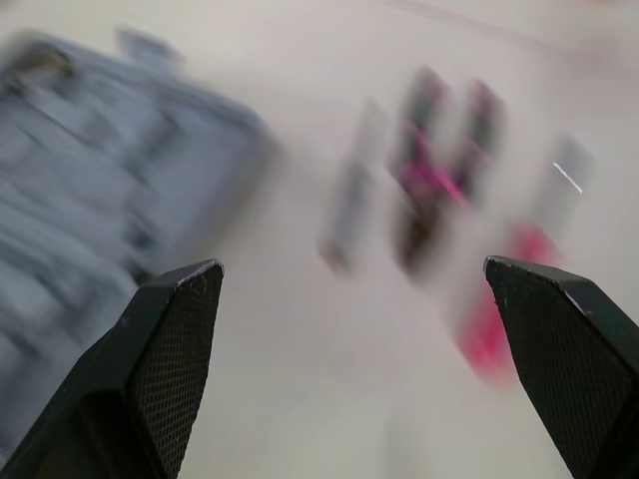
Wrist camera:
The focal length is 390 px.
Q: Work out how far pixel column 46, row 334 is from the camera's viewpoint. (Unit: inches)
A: 7.6 inches
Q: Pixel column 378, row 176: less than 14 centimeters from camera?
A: no
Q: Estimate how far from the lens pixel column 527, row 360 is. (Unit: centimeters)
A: 8.3 centimeters
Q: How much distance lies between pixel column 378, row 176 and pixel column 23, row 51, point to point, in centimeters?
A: 27.0 centimeters
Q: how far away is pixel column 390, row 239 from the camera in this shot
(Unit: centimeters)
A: 22.4 centimeters
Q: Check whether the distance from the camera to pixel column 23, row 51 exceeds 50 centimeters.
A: no
